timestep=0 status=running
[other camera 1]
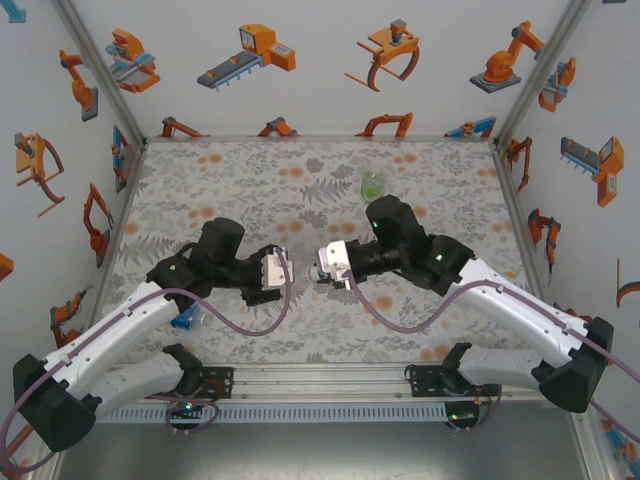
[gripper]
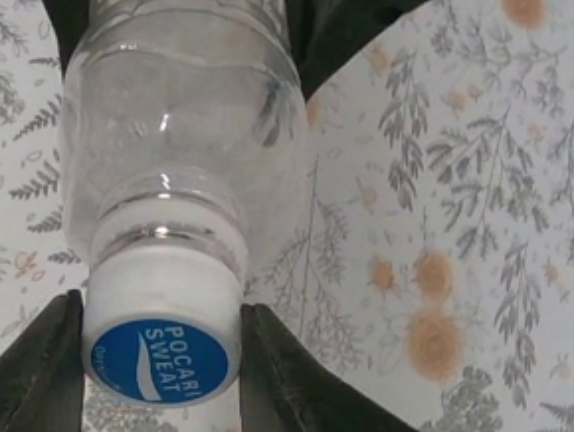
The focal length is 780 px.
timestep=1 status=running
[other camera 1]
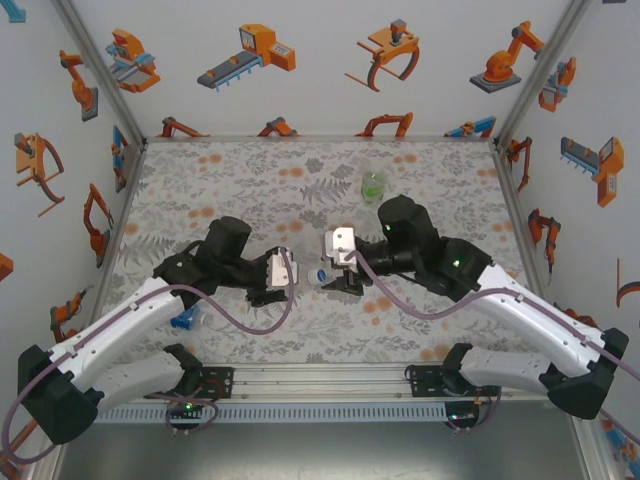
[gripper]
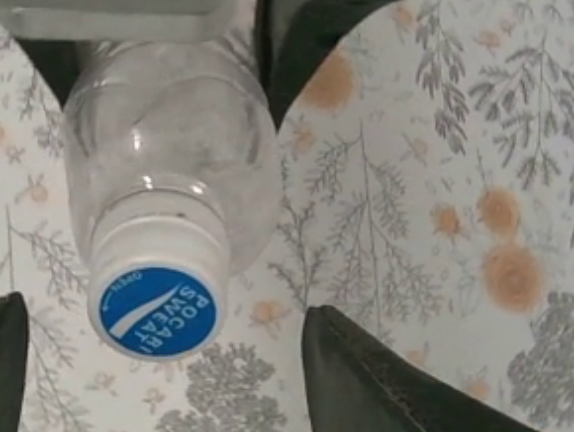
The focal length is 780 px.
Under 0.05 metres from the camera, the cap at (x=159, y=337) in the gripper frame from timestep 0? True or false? False.
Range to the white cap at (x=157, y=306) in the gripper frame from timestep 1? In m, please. Roughly 0.161 metres.
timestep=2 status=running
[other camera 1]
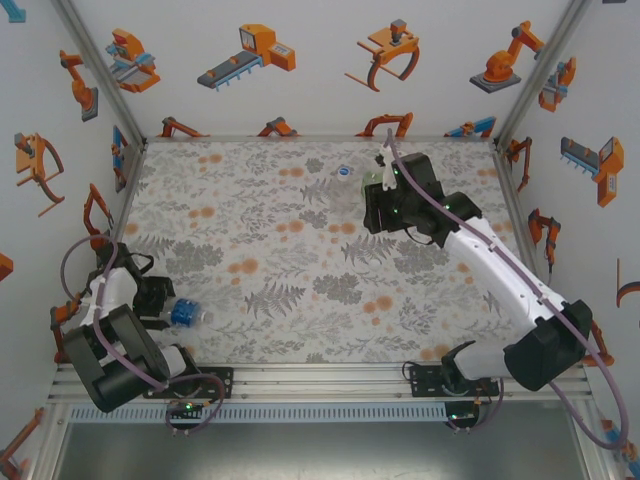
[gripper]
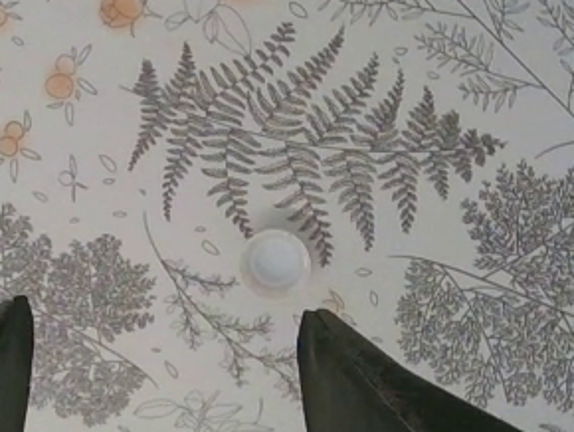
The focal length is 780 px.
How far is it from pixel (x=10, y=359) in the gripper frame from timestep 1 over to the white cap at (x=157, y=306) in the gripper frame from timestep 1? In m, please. Roughly 0.039 metres.
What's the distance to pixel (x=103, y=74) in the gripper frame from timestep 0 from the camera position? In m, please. Roughly 0.167 metres.
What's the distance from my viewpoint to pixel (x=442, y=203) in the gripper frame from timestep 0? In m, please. Roughly 0.510 metres.
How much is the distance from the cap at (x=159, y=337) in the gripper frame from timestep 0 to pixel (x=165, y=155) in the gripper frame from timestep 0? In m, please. Roughly 0.049 metres.
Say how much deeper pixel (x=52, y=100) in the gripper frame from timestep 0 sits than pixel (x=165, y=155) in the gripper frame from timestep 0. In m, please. Roughly 0.237 metres.
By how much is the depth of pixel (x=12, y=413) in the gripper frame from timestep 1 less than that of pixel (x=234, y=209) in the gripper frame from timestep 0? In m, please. 0.028 metres.
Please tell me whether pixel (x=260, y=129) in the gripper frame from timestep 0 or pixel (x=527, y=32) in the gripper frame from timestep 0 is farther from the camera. Pixel (x=527, y=32) in the gripper frame from timestep 0.
